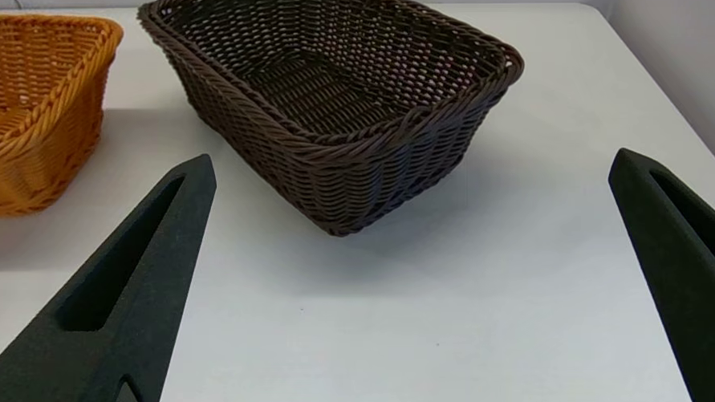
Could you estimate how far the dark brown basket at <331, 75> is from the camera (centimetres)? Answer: 54.0 centimeters.
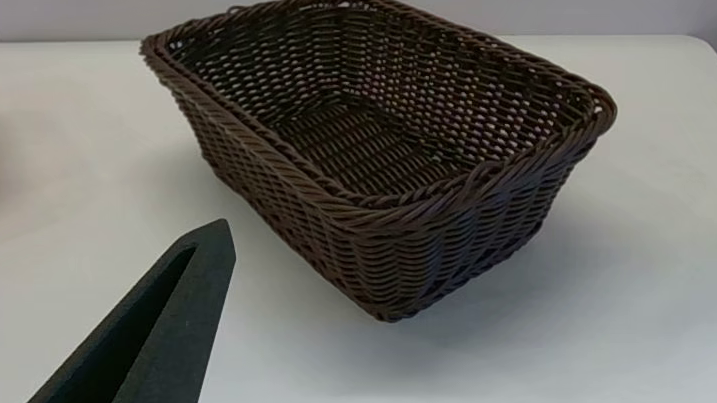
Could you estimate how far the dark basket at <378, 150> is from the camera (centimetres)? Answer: 51.8 centimeters.
